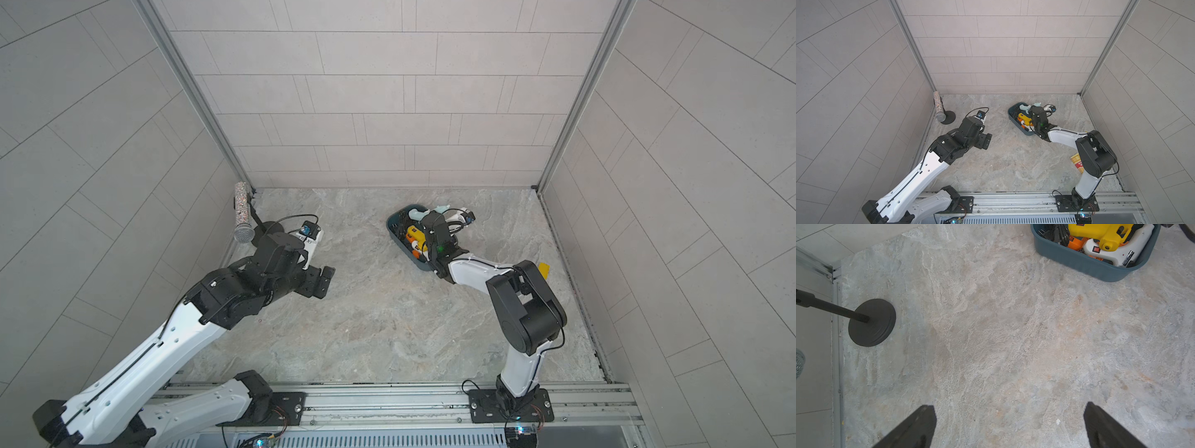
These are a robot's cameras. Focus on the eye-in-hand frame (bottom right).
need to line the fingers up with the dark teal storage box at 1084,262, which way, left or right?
right

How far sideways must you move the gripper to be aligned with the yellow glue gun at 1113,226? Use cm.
right 21.3 cm

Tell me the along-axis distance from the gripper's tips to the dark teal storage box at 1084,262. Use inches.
12.0 in

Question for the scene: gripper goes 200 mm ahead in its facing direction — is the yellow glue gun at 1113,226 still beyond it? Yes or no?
yes

